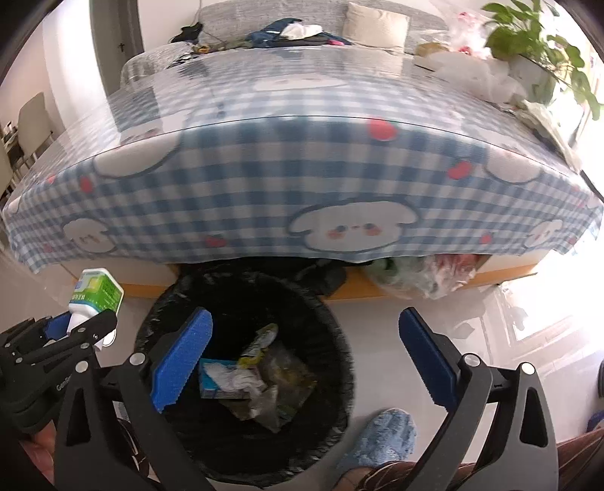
Prompt: Need to know the nearer one: the spot at (213, 372) or the spot at (382, 365).
Response: The spot at (213, 372).

Prompt: Is it more than 10 cm from the camera to the spot at (484, 245)?
Response: Yes.

Prompt: At what distance from the camera does the spot at (401, 108) appear? Measure in cm.
Response: Approximately 16 cm.

Prompt: I need the actual distance from the spot at (299, 91) to the spot at (213, 372), not the on-screen one. Measure in cm.
Response: Approximately 41 cm.

Prompt: Which one is more distant from the lens: the spot at (299, 91) or the spot at (161, 95)?
Response: The spot at (161, 95).

